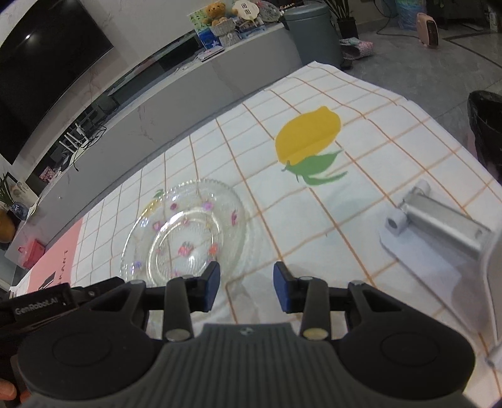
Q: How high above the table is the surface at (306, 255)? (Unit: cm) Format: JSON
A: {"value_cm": 0.0}
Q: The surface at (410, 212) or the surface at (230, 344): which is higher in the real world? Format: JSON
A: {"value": "surface at (230, 344)"}
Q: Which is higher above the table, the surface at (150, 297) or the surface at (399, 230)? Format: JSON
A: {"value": "surface at (150, 297)"}
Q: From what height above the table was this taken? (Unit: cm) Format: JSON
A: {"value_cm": 16.3}
